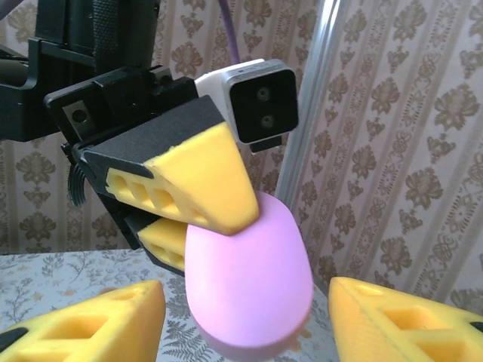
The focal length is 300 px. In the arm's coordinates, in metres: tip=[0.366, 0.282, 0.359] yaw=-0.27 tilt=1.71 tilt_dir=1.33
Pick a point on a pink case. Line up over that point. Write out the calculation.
Pink case: pixel (250, 283)
Where the gripper would land: (247, 292)
Error right in the image ≈ -0.001 m
Error up in the image ≈ -0.004 m
Image right, in the arm's axes = (cos(yaw), sin(yaw)) = (cos(-0.27), sin(-0.27)) = (0.964, -0.267)
Image up, in the arm's axes = (-sin(yaw), cos(yaw)) = (0.267, 0.964)
Move = error right · image right + error up · image up = -0.001 · (0.964, -0.267) + (-0.004) · (0.267, 0.964) = (-0.002, -0.004) m
Goal = tip + move = (0.366, 0.282) + (-0.002, -0.004) = (0.364, 0.278) m
Length of the move = √((-0.002)² + (-0.004)²) = 0.004 m
Lined up to begin with (within 0.02 m)? 0.004 < 0.02, so yes
